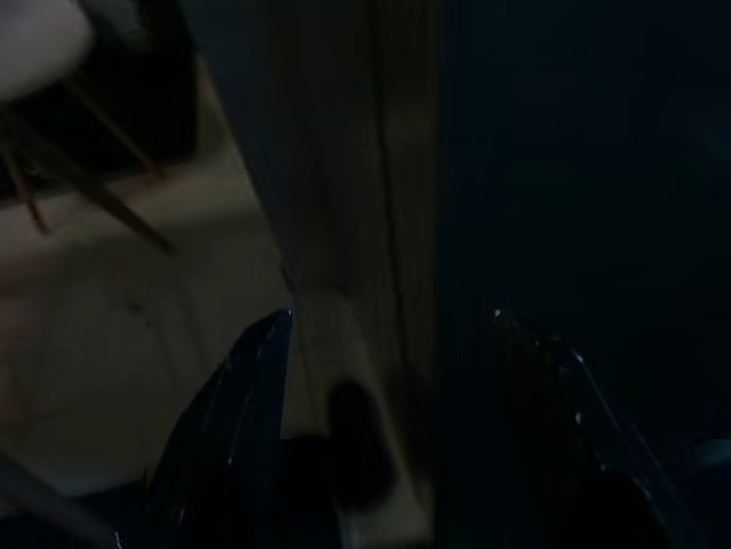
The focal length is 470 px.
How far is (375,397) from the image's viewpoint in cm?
83.6

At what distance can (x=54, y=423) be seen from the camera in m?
0.886

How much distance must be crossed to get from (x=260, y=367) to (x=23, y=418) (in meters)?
1.079

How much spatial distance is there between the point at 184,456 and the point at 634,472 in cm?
6.2

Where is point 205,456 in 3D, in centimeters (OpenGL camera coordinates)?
(-2.4, -2.7, -6.6)

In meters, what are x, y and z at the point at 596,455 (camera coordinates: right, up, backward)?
(0.032, -0.026, -0.066)

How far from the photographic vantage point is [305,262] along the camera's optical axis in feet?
3.143

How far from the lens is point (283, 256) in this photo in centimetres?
93.3

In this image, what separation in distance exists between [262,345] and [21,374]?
113.0cm

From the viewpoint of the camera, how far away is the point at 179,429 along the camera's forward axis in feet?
0.235

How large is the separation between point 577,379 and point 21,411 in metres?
1.127

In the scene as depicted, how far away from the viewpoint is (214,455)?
6.7 cm

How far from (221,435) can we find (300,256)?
0.883 m

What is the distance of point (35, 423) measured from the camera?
0.889 meters

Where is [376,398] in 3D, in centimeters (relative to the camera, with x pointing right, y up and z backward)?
(1.2, -22.7, -83.4)

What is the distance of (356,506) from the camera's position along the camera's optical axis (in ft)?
2.422

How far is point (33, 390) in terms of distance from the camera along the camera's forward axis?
92.8 centimetres

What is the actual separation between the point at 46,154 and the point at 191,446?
3.238 ft
